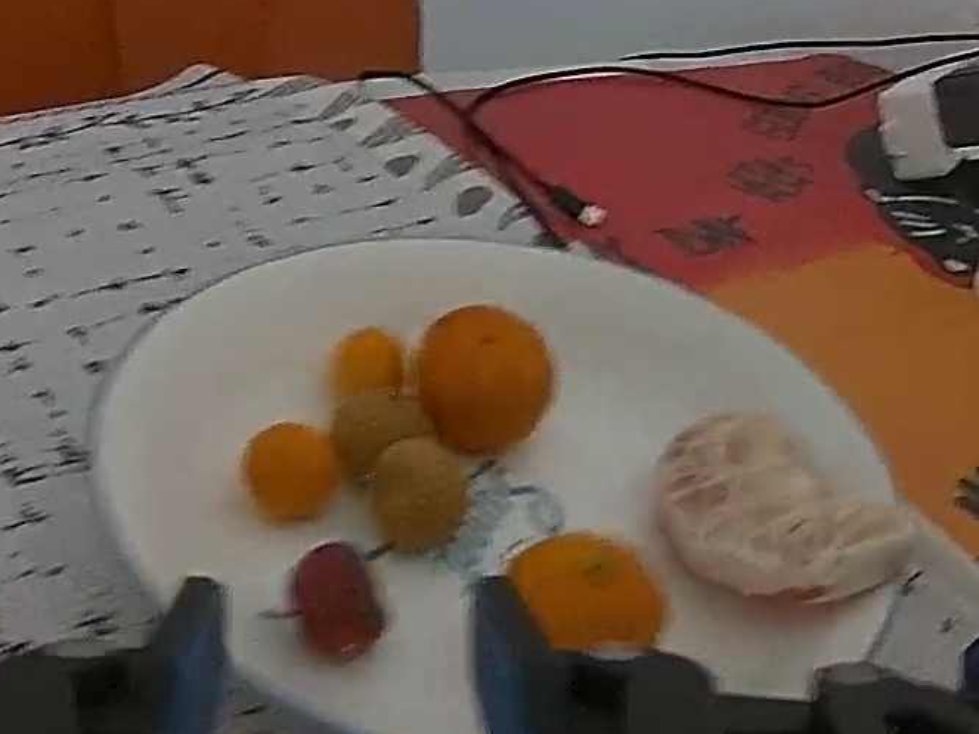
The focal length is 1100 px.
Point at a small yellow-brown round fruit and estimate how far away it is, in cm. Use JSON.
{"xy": [418, 479], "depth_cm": 27.7}
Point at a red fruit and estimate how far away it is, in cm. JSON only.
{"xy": [335, 598], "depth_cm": 23.8}
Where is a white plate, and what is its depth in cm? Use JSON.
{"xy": [647, 359], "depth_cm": 33.5}
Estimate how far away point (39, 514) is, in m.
0.286
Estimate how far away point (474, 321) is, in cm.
31.0
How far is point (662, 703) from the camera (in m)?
0.090
